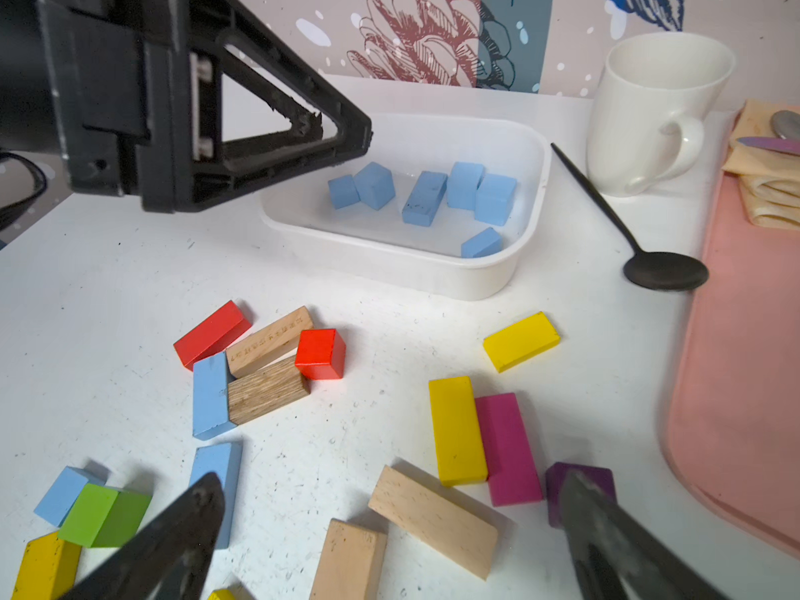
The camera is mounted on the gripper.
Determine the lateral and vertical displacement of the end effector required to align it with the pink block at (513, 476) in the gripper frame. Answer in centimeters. In the end effector's frame, pointing the fingers straight at the pink block at (513, 476) calls for a shift of 7.1 cm right and 9.3 cm down.
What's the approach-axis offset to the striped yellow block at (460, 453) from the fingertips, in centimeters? Along the tool axis, the striped yellow block at (460, 453) sits beyond the tool tip by 8.0 cm.
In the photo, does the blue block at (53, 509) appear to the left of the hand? Yes
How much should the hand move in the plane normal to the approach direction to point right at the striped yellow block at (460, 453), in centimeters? In the tool frame, pointing the fingers straight at the striped yellow block at (460, 453) calls for a shift of 4.0 cm right and 8.1 cm down.
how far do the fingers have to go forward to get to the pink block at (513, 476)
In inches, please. The fingertips would draw level with the pink block at (513, 476) after a forward move of 2.9 in.
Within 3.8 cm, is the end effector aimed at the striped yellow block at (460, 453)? No
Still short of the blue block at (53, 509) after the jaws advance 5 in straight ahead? No
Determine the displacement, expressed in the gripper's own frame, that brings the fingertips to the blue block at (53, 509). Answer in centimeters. Using the gripper's own axes, the move from the fingertips to the blue block at (53, 509) is 24.3 cm left, 14.6 cm down and 8.7 cm forward.
